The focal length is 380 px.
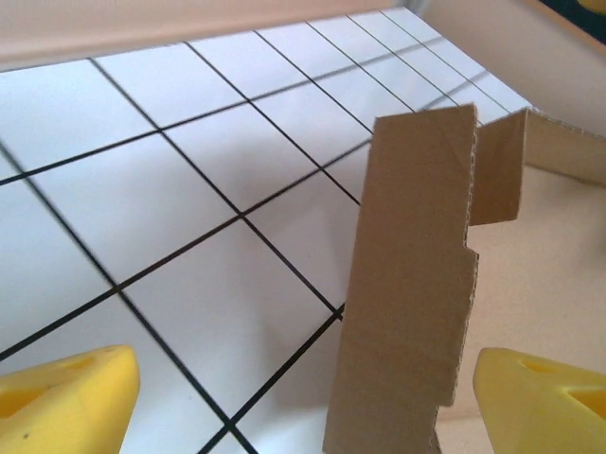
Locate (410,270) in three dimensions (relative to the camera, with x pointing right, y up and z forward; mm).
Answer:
(43, -17, 149)

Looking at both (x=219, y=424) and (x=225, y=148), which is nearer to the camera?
(x=219, y=424)

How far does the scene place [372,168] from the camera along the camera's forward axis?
0.16 metres

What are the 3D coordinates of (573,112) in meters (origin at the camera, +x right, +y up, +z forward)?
(0.466, 0.200, 0.634)

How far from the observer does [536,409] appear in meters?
0.07

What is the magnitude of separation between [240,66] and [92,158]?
0.20m

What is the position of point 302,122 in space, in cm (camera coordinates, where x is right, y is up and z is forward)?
(0.1, 10.7, 37.5)

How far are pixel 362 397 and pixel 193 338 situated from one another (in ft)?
0.35

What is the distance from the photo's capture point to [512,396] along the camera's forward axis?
79 millimetres

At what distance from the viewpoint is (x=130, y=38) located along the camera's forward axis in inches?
13.96

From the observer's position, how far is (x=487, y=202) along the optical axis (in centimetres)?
17.9

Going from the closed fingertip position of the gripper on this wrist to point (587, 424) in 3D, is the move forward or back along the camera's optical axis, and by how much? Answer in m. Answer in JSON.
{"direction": "back", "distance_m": 0.034}

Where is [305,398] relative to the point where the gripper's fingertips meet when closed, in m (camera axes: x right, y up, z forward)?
(0.001, -0.066, 0.126)

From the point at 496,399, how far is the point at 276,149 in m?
0.28

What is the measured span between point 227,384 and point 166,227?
0.11m

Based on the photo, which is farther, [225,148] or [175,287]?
[225,148]

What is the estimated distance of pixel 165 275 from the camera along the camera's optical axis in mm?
233

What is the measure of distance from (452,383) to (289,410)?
11.1cm

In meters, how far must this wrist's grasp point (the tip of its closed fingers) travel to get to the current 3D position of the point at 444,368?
0.07

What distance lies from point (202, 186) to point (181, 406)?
0.15m

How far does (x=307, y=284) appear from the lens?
266mm

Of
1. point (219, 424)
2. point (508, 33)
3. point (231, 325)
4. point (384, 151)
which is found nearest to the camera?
point (384, 151)

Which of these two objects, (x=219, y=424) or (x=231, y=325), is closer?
(x=219, y=424)

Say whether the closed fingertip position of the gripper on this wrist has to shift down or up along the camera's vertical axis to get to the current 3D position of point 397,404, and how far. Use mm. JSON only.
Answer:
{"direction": "down", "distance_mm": 34}

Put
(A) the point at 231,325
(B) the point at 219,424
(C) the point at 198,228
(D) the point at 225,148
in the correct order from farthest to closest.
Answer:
1. (D) the point at 225,148
2. (C) the point at 198,228
3. (A) the point at 231,325
4. (B) the point at 219,424

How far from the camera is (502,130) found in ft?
0.55

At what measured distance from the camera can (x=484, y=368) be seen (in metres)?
0.09
